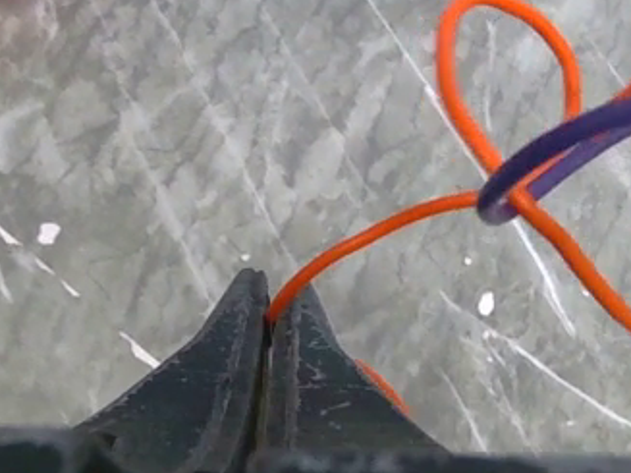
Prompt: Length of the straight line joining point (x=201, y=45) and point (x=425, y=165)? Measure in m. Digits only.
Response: 0.088

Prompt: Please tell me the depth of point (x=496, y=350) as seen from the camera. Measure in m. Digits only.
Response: 0.277

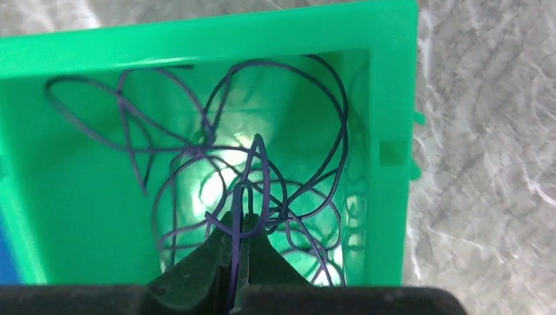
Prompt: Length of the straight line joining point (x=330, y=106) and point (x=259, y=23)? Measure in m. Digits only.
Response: 0.087

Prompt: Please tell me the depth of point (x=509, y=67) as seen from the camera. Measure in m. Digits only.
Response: 0.159

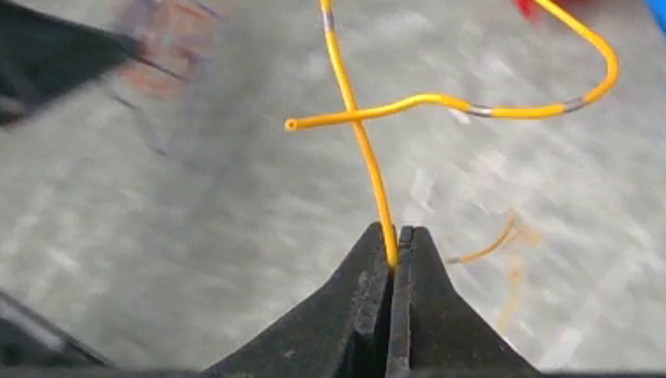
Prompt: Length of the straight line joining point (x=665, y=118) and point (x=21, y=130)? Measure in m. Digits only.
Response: 0.569

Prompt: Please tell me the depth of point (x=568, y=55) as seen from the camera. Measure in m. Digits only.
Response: 0.437

